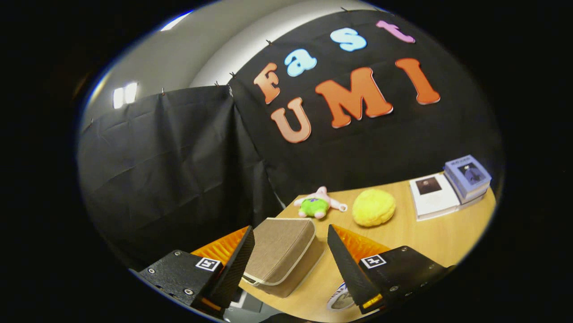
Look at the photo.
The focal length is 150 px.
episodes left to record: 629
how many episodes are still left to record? there are 629 episodes left to record.
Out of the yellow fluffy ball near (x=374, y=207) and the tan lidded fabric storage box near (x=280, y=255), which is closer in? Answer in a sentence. The tan lidded fabric storage box is closer to the camera.
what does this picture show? it shows a gripper's view of a wooden table with a tan case, a plush toy, a yellow fluffy ball and some boxes or books, with big letters on a black backdrop.
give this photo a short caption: a robot gripper reaches over a table of small items in front of a black curtain with colorful letters on it.
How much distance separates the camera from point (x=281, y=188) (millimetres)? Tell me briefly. Approximately 1273 mm.
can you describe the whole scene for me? a fisheye view shows two black and orange gripper fingers over a light wooden table. on the table are a tan case, a pink and green plush toy, a fluffy yellow ball and a couple of boxes or books. behind it hangs a black curtain with colorful letters spelling "fast umi".
